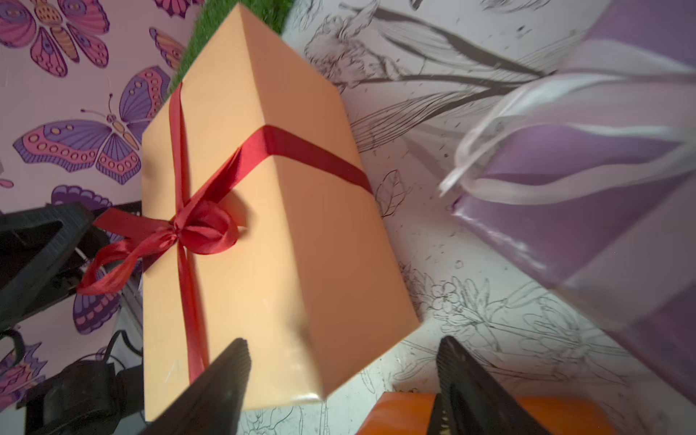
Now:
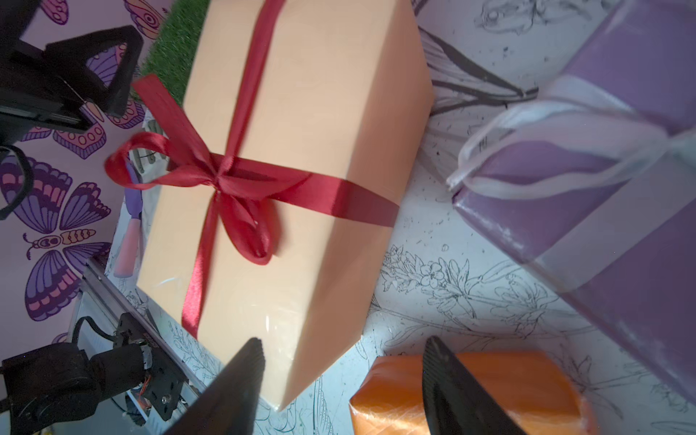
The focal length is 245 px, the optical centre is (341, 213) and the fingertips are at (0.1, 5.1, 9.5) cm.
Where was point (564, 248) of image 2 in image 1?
[607, 268]
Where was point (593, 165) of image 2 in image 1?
[639, 152]
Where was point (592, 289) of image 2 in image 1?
[648, 326]
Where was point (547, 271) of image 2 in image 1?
[581, 299]
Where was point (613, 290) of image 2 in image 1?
[681, 330]
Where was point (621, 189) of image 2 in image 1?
[684, 184]
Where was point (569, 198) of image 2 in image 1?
[607, 199]
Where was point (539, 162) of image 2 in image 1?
[559, 155]
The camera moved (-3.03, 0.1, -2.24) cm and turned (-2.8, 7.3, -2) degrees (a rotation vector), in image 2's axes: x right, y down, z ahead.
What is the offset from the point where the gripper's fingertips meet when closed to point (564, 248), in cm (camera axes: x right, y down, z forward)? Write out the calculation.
Same point in image 1: (607, 268)
Lens distortion: small
With the camera's turn undone = (607, 268) rotated by (2.8, -7.3, 2) degrees = (543, 258)
Parallax in x = 543 - 564 = -21 px
Pixels from centre = 543 - 341 = 202 px
Depth = (focal length * move right - pixels from centre * move ahead) / parallax = (245 * (-3.03) - 202 * (-2.24)) / (-21) = (-742.35 - (-452.48)) / (-21) = -289.87 / (-21) = 13.8 cm
Right of the camera = (x - centre x) * depth / focal length = (564 - 341) * 13.8 / 245 = 12.6 cm
Down from the camera = (y - centre y) * depth / focal length = (248 - 213) * 13.8 / 245 = 2.0 cm
From the fingertips = (right, down, depth) - fingertips = (12.6, 2.0, 13.8) - (0.1, 5.1, 9.5) = (12.5, -3.1, 4.3) cm
Would closing now pinch that exact spot? no
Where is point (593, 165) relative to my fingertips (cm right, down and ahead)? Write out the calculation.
Same point in image 1: (639, 152)
Lens distortion: small
With the camera's turn undone = (639, 152) rotated by (2.8, -7.3, 2) degrees = (576, 157)
Parallax in x = 576 - 593 = -17 px
Pixels from centre = 576 - 341 = 235 px
Depth = (focal length * move right - pixels from centre * move ahead) / parallax = (245 * (-3.03) - 235 * (-2.24)) / (-17) = (-742.35 - (-526.4)) / (-17) = -215.95 / (-17) = 12.7 cm
Right of the camera: about 13.1 cm
Down from the camera: about -2.3 cm
From the fingertips = (right, down, depth) - fingertips = (13.1, -2.3, 12.7) - (0.1, 5.1, 9.5) = (13.0, -7.4, 3.2) cm
Would closing now pinch that exact spot? no
